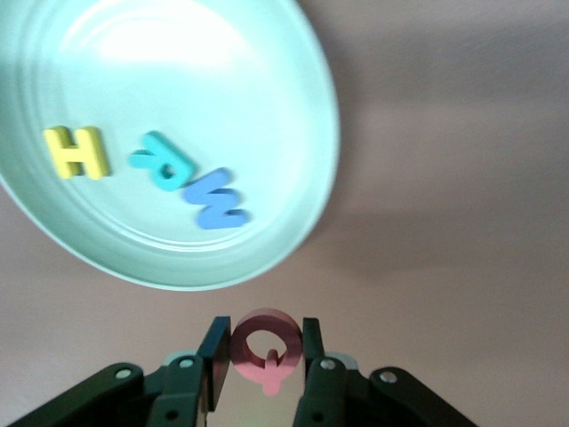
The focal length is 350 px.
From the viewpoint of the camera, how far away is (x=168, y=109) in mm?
195

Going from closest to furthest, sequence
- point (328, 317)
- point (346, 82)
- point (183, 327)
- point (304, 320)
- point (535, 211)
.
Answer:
point (304, 320)
point (346, 82)
point (535, 211)
point (328, 317)
point (183, 327)

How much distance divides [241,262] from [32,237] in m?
0.163

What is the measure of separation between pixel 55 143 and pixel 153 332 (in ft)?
0.545

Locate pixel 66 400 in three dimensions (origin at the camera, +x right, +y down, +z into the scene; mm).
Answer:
(-62, 51, 96)

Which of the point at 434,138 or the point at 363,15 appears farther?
the point at 434,138

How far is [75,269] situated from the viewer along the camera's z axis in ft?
0.866

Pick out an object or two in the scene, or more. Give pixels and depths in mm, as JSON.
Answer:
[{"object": "teal letter", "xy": [160, 161], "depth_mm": 202}, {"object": "green plate", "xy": [293, 222], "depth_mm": 202}]

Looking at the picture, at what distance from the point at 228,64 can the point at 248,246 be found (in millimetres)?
107

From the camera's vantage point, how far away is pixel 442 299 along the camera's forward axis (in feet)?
0.795

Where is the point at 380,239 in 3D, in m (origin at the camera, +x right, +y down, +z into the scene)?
(0.060, 0.015, 0.224)

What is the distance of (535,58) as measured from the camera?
169 millimetres

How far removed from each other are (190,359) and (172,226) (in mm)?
126

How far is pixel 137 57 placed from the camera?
184 millimetres

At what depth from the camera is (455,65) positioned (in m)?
0.173

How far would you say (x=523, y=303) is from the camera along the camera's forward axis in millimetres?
238

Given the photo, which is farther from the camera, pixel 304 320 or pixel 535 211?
pixel 535 211

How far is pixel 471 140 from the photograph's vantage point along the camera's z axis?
7.46 inches
